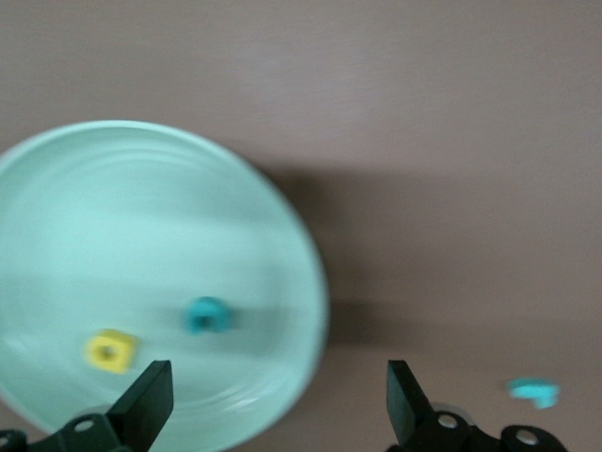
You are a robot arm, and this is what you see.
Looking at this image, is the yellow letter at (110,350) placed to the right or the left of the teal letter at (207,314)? Left.
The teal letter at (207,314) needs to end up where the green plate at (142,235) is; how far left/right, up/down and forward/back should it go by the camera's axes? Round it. Left 3 cm / up 5 cm / back 1 cm.
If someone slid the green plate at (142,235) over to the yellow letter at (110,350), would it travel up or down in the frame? Down.
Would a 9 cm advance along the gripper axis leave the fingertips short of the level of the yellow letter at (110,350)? No.
